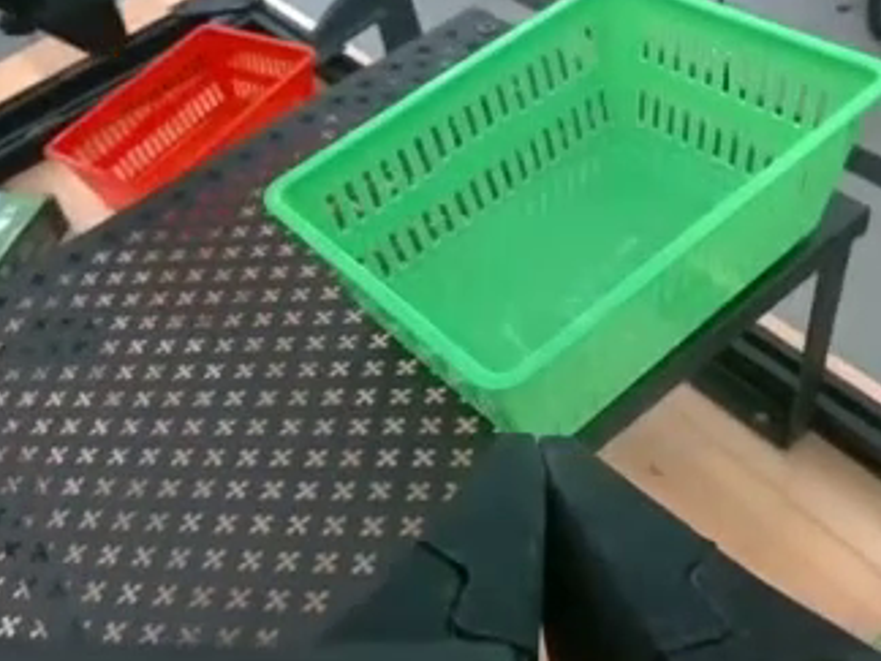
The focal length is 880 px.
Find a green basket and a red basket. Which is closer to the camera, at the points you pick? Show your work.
Green basket: at (547, 213), depth ≈ 31.4 cm
Red basket: at (235, 77), depth ≈ 63.9 cm
Depths: 31.4 < 63.9
Closer: green basket
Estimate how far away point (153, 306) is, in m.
0.323
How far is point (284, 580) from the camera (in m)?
0.240
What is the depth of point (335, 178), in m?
0.272
